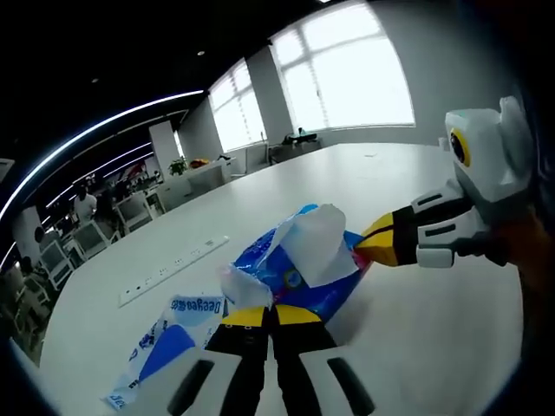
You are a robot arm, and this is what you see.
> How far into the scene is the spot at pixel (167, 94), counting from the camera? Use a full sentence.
From the viewpoint of this photo, the spot at pixel (167, 94) is 2.76m away.
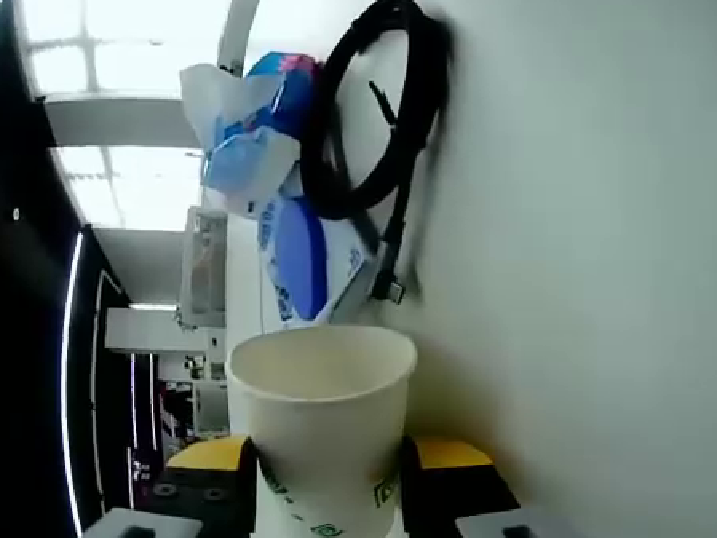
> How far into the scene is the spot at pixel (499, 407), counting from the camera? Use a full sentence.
From the viewpoint of this photo, the spot at pixel (499, 407) is 0.10m away.
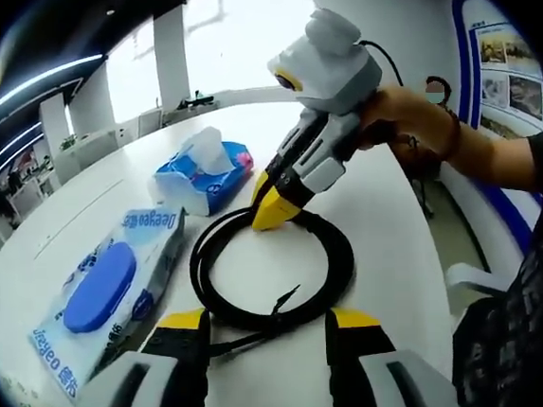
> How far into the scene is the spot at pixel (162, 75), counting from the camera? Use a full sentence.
From the viewpoint of this photo, the spot at pixel (162, 75) is 2.07m away.
